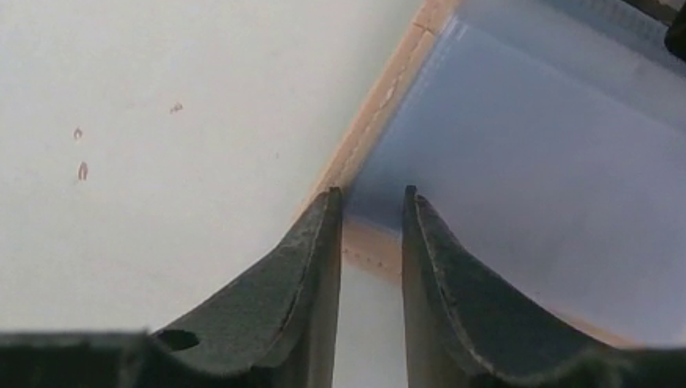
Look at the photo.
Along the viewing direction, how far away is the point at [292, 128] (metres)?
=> Approximately 0.146m.
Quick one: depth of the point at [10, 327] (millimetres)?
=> The camera is 166mm from the point at [10, 327].
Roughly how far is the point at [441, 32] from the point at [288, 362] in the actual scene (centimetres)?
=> That's roughly 8.7cm.
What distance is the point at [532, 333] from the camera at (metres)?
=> About 0.076m.
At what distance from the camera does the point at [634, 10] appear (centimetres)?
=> 12.7cm or so.
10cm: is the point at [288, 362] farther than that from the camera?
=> no
